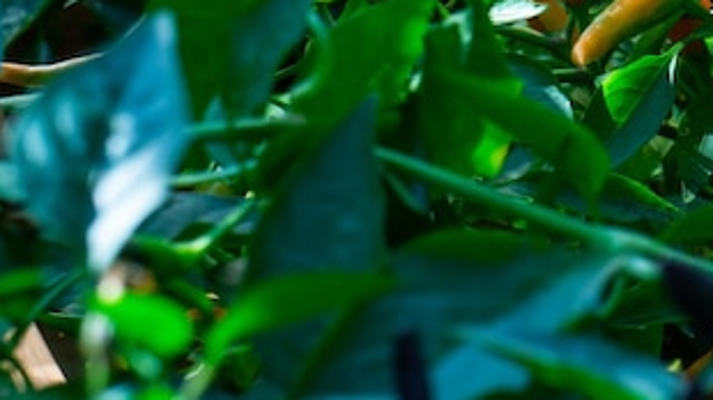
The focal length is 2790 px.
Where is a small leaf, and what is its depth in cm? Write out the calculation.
Location: (106, 141)
Edge pixels: (60, 240), (164, 14)
Size in the image = √((164 - 60)² + (240 - 14)²) = 249 px
Real size ≈ 4.5 cm
Depth = focal length × real size / size in the image = 2790 × 4.5 / 249 = 50.4 cm
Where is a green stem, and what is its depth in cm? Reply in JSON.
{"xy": [658, 251], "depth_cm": 52.3}
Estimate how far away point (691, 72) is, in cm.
74.4
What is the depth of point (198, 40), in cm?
54.6
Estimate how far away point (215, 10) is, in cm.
54.6
